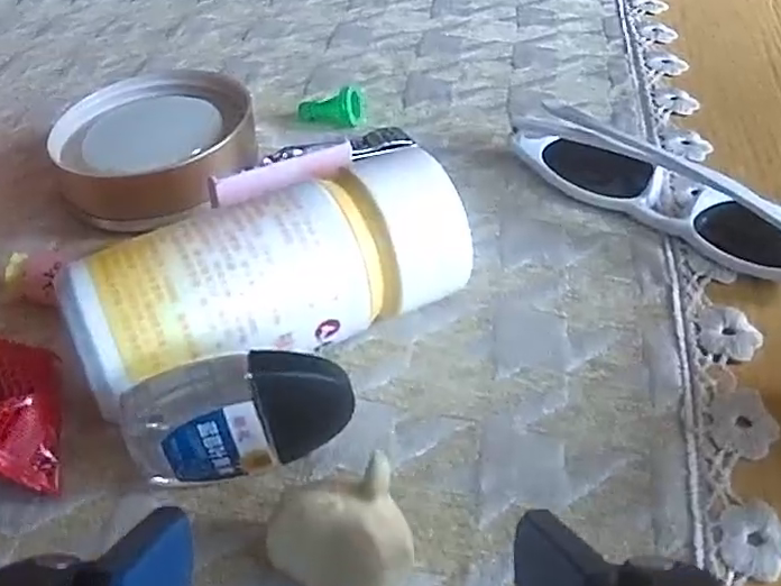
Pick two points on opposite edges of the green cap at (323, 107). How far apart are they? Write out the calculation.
Physical span: about 2.7 cm
Edges: (297, 107), (366, 107)
Apparent span = 366 - 297 = 69 px
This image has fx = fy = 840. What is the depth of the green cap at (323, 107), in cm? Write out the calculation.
Distance = focal length * physical span / apparent span = 840 * 2.7 / 69 = 32.9 cm
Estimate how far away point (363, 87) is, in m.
0.347
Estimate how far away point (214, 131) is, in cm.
29.0
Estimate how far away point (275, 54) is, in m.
0.374
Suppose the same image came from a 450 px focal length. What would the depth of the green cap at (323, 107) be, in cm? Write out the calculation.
Distance = focal length * physical span / apparent span = 450 * 2.7 / 69 = 17.6 cm
